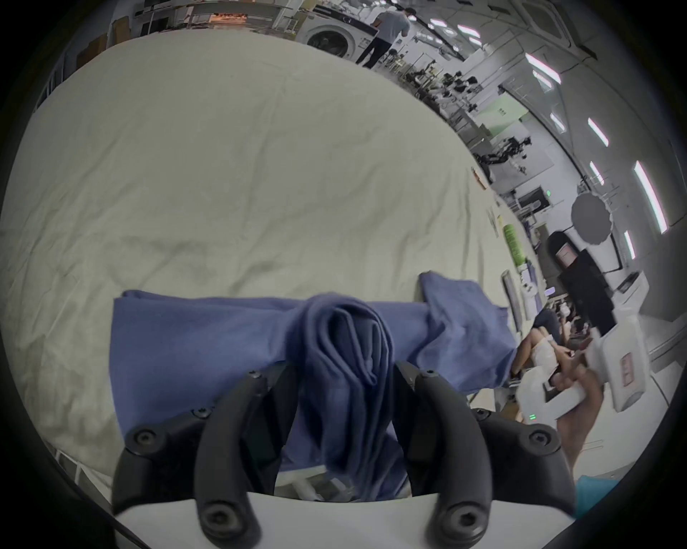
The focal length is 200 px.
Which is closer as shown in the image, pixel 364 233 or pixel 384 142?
pixel 364 233

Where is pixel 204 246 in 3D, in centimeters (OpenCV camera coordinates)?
(-10.0, -2.0, 12.3)

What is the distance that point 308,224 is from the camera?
0.570 feet

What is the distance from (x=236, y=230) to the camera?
0.456 feet

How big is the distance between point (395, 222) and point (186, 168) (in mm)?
230

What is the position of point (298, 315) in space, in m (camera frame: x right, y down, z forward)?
(-0.025, 0.022, 0.107)

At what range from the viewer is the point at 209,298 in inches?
4.58

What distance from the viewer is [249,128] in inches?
6.66

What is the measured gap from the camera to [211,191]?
0.443 ft

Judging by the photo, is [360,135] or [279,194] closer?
[279,194]

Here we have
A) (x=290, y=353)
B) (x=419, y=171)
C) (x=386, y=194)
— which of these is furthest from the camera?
(x=419, y=171)

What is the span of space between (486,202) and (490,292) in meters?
0.402

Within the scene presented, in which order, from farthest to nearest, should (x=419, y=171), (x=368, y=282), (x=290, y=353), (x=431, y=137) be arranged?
1. (x=431, y=137)
2. (x=419, y=171)
3. (x=368, y=282)
4. (x=290, y=353)

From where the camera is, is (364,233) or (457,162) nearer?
(364,233)

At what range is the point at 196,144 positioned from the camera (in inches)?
5.29

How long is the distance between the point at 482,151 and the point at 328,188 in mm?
5607

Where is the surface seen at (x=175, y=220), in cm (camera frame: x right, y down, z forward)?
(-12.6, -4.1, 11.4)

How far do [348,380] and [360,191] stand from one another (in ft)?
0.644

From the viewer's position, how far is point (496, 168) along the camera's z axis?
322.7 cm

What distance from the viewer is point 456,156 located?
561 mm

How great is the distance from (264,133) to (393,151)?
0.717ft

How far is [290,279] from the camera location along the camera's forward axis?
5.93 inches

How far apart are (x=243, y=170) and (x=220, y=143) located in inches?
1.82
